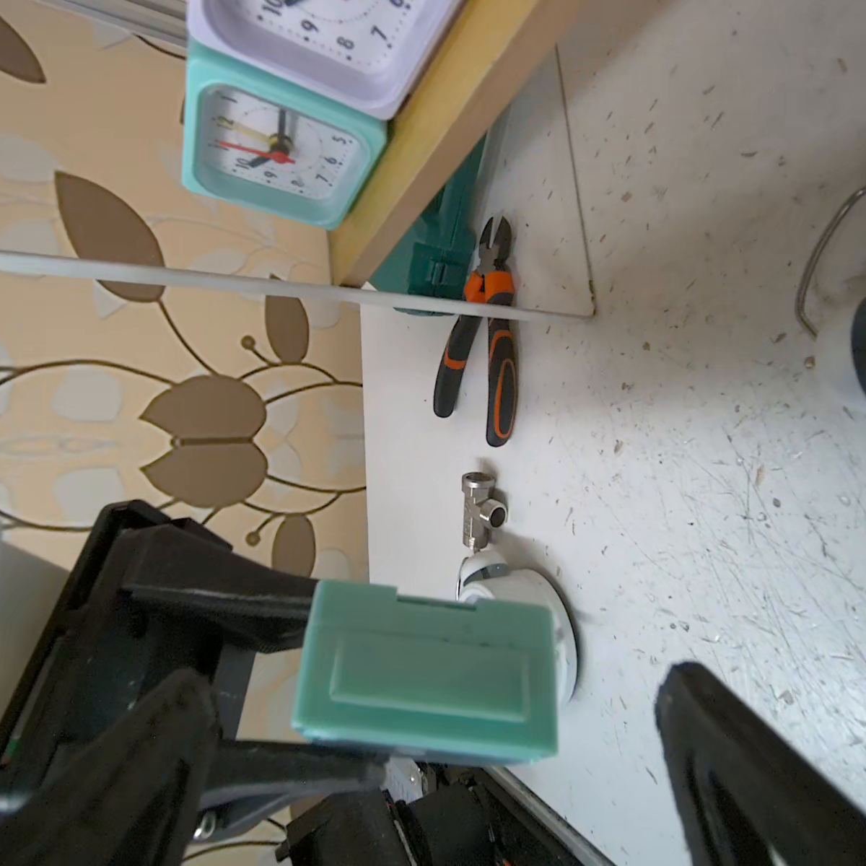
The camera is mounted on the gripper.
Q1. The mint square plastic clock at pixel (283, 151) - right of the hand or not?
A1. no

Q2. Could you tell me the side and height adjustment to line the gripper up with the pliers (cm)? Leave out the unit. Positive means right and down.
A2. (4, -1)

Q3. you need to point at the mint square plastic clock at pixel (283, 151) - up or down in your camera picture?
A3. up

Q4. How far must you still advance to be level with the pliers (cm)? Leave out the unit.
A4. 29

